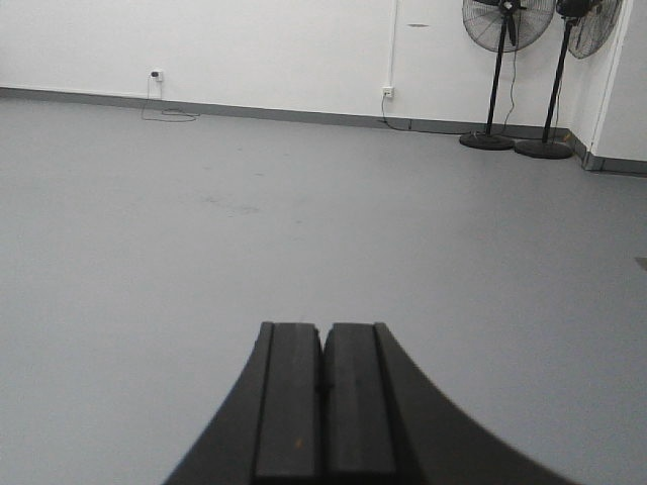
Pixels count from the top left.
**Question:** Work out how far the point at (67, 183) is from the camera's viewpoint.
**Answer:** From where the picture was taken, the point at (67, 183) is about 2.8 m away.

**Question:** Does the point at (409, 16) sit beyond the 6 m mark from the camera?
**Answer:** No

**Question:** Say whether the point at (479, 44) is located less than 5 m from the camera that shot this.
**Answer:** Yes

**Question:** Let me know the depth of the point at (527, 43).
**Answer:** Seen from the camera, the point at (527, 43) lies at a depth of 3.5 m.

